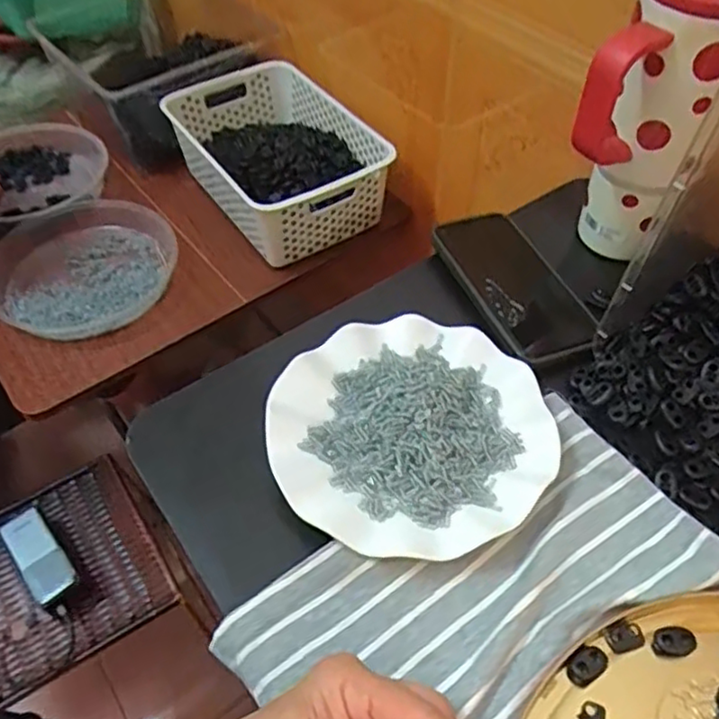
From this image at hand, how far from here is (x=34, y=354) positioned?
81.4 cm

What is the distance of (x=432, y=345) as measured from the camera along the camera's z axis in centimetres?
49.0

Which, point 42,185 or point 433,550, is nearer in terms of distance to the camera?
point 433,550

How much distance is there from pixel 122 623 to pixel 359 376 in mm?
532

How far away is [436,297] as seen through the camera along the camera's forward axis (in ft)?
1.946

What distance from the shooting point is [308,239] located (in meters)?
0.866

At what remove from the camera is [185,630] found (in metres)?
0.807

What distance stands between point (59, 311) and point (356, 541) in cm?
60.3

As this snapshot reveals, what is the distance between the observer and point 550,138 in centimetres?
70.6

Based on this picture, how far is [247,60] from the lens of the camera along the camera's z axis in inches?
39.60

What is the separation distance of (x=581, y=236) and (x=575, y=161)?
194 mm

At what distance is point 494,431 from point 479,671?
15.1 centimetres

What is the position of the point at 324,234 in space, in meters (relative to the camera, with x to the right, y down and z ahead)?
(-0.046, -0.166, 0.877)

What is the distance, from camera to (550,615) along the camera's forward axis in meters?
0.375

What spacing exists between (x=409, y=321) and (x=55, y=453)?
42.09 inches

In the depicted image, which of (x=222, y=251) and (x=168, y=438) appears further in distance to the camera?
(x=222, y=251)

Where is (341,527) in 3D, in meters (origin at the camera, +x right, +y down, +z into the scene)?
(-0.011, 0.101, 0.398)

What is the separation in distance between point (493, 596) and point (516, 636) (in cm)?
2.6

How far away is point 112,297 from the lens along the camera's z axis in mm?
848

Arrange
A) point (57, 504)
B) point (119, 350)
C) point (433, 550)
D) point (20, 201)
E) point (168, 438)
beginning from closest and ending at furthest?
1. point (433, 550)
2. point (168, 438)
3. point (119, 350)
4. point (57, 504)
5. point (20, 201)

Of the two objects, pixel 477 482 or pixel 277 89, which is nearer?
pixel 477 482

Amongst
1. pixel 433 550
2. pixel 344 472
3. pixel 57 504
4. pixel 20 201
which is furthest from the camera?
pixel 20 201

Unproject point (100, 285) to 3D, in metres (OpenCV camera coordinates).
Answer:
(-0.337, -0.097, 0.861)
